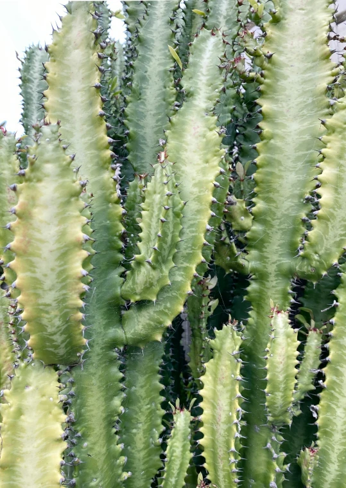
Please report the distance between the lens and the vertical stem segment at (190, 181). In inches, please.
28.2 in
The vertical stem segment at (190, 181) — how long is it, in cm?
37.0 cm
